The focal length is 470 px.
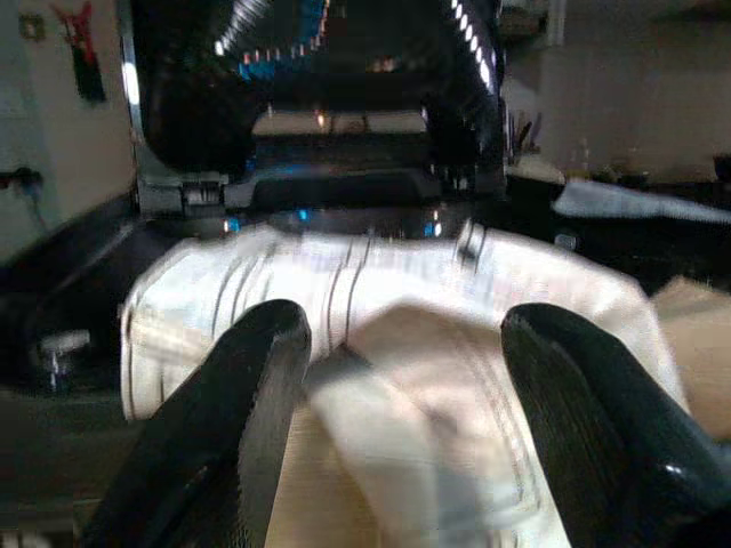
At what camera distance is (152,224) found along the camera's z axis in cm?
49.6

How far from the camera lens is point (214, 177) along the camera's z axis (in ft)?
1.704

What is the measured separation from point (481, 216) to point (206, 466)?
579 mm

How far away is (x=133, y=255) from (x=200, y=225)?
0.305 ft

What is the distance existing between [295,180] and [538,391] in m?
0.493

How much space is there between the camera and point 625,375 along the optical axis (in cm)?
6.9

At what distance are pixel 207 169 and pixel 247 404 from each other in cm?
49.7

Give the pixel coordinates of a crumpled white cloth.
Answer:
(434, 344)

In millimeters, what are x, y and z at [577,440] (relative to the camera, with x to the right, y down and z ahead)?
(33, 27, 74)

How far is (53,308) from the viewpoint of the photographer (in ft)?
0.967

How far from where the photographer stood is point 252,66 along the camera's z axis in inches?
19.73

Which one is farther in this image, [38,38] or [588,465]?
[38,38]

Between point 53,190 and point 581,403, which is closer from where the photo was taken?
point 581,403

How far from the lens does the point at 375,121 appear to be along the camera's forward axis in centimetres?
55.8

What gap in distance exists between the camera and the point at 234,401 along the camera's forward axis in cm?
6.6

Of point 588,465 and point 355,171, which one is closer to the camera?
point 588,465

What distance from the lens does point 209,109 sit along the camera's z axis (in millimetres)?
501

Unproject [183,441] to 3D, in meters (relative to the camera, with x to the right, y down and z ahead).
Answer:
(-0.025, 0.022, 0.061)
